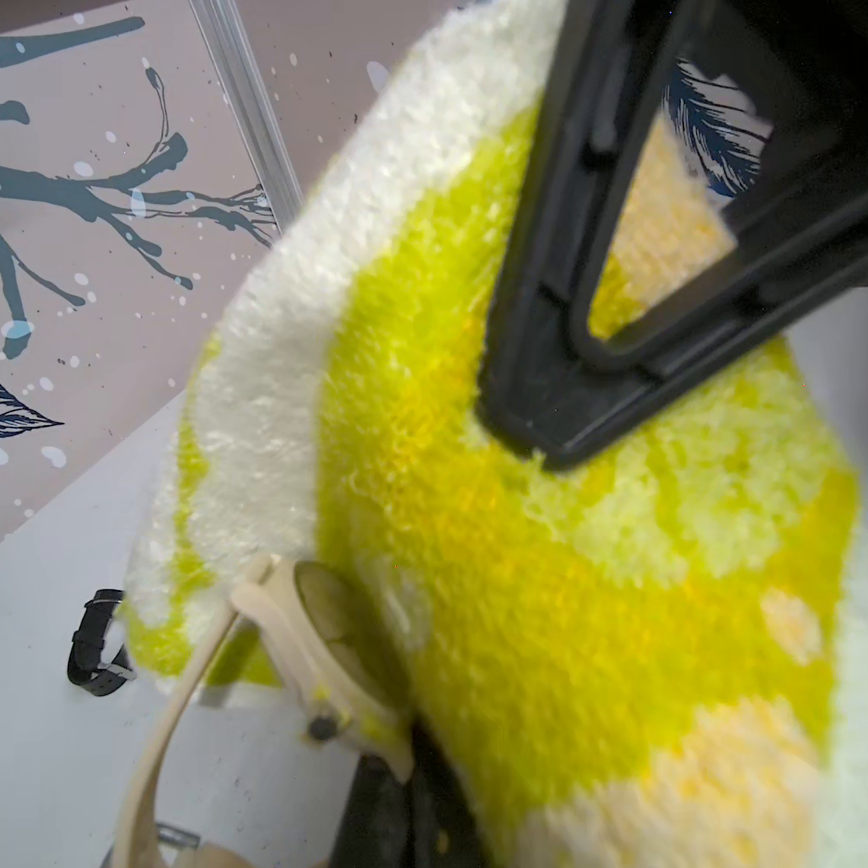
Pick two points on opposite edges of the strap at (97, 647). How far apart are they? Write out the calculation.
Real span ≈ 6.5 cm
Opposite edges: (90, 600), (104, 695)
Span in pixels = sqrt((104 - 90)^2 + (695 - 600)^2) = 96 px
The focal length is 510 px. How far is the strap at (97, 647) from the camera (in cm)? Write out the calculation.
Distance = focal length * real span / span in pixels = 510 * 6.5 / 96 = 34.5 cm
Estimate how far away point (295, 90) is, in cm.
67.7
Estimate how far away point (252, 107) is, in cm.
71.2
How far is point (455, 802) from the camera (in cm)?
7.1
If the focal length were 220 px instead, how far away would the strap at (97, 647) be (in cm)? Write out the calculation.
Distance = focal length * real span / span in pixels = 220 * 6.5 / 96 = 14.9 cm
